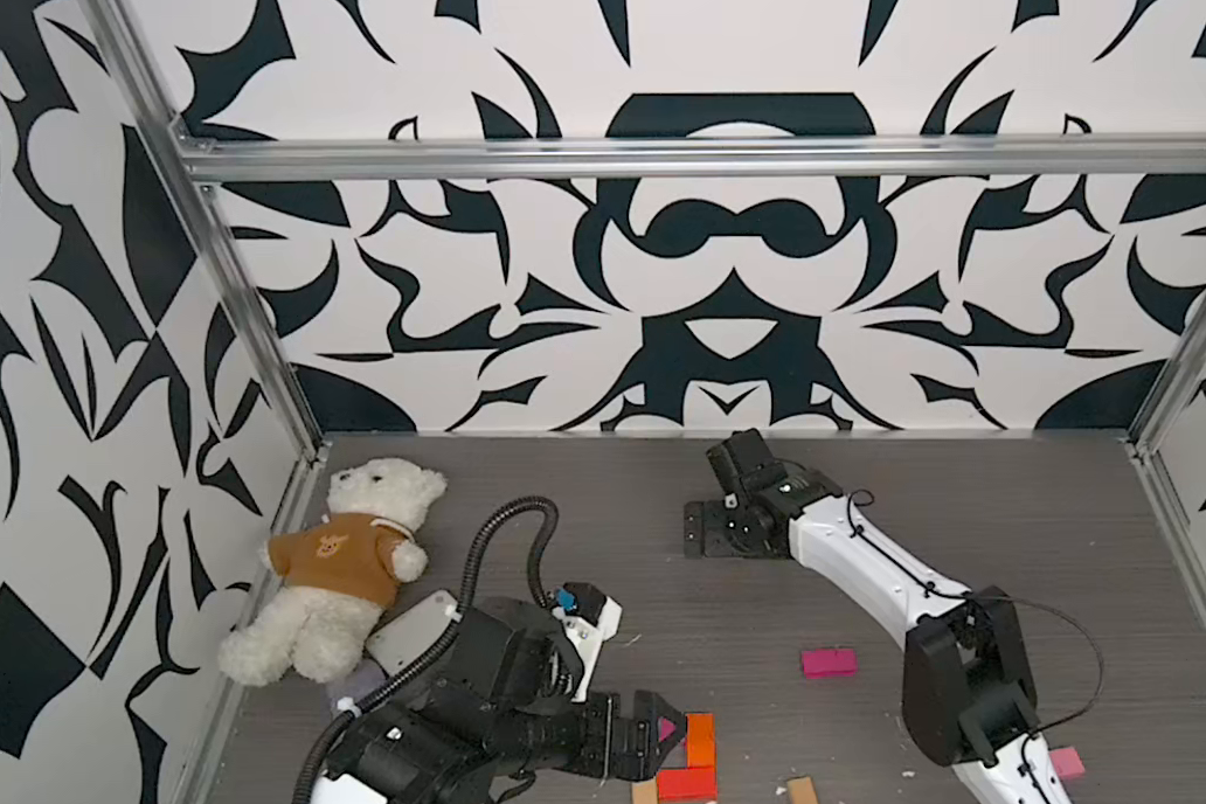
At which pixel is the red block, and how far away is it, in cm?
(694, 783), 91.3 cm
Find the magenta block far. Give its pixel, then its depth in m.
(819, 662), 1.000 m
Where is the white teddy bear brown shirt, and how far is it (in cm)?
(339, 573), 99.6 cm
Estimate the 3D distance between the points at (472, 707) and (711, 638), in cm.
47.6
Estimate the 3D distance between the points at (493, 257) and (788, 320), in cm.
37.3
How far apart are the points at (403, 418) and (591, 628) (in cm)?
66.9
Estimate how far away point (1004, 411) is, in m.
1.258
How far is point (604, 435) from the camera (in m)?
1.268
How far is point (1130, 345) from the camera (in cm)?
117.3
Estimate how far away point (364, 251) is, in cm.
104.8
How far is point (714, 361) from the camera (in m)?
1.176
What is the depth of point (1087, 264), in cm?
107.7
